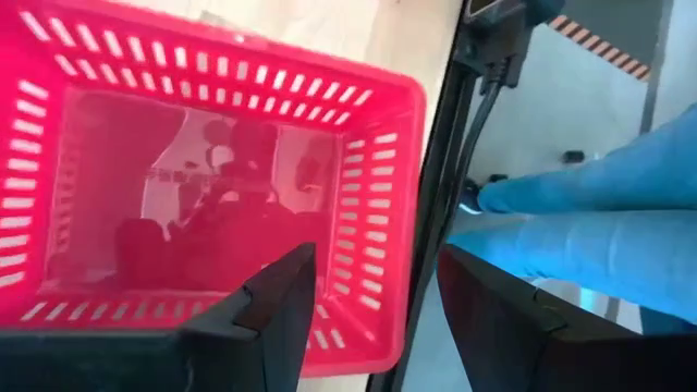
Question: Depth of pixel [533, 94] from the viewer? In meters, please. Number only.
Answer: 1.143

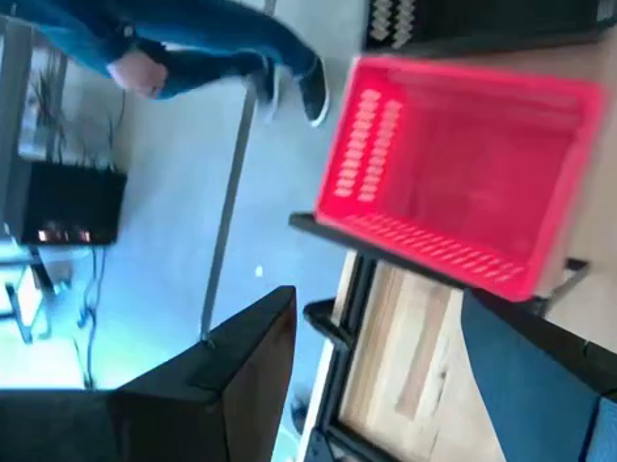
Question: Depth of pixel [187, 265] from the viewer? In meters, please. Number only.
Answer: 2.268

